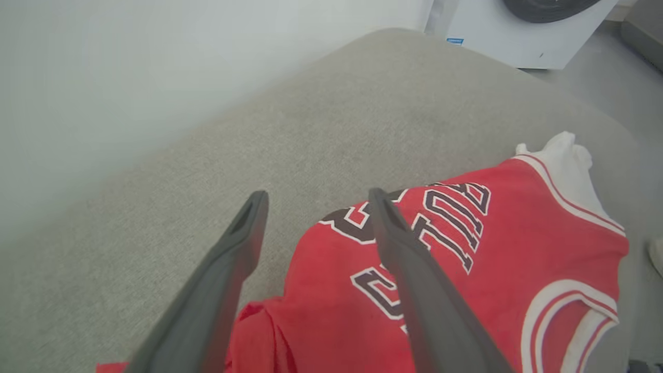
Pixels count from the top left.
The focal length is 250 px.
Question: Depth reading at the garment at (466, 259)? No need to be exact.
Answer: 0.20 meters

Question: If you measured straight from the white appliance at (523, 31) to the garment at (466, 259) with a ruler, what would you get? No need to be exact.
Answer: 1.17 meters

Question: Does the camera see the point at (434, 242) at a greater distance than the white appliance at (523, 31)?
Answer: no

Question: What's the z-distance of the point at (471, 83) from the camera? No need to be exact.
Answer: 0.41 meters

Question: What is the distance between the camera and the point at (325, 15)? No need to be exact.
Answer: 0.60 meters

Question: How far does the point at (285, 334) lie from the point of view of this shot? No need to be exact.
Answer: 0.15 meters

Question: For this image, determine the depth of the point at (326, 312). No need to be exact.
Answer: 0.16 meters

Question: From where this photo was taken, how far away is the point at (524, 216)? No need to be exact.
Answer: 0.23 meters

